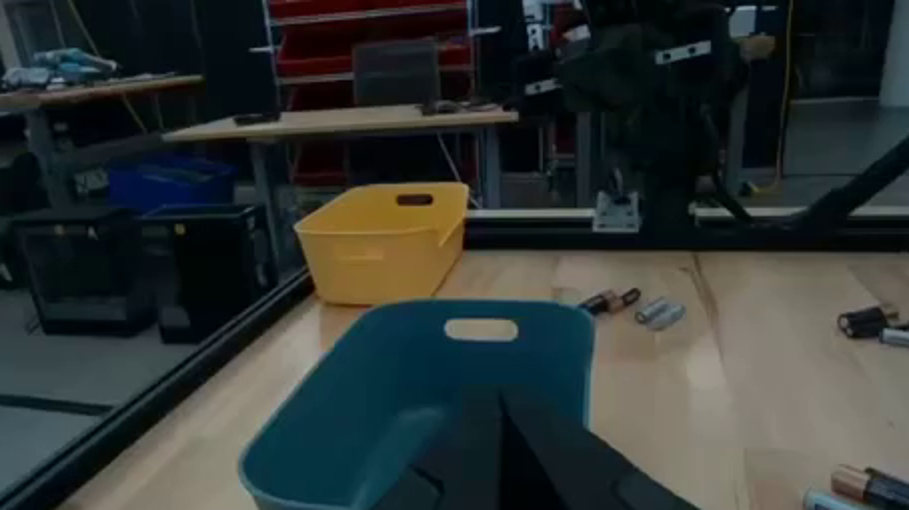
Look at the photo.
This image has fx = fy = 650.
If this image were rotated 180 degrees, which side of the long silver-and-blue cylindrical battery at pixel (x=823, y=507) would the gripper be on, right or left?
a) right b) left
Answer: a
If this photo were flipped horizontally, would the long silver-and-blue cylindrical battery at pixel (x=823, y=507) appear on the left or right side of the gripper?
a) left b) right
Answer: a
